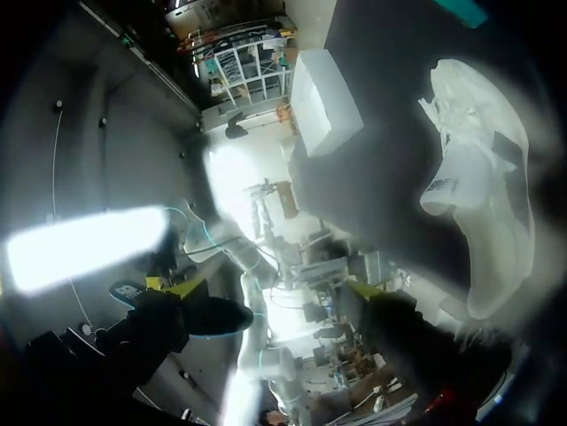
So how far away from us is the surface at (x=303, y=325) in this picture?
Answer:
457.9 centimeters
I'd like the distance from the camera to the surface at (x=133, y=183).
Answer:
227.3 centimeters
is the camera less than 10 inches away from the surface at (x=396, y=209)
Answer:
no
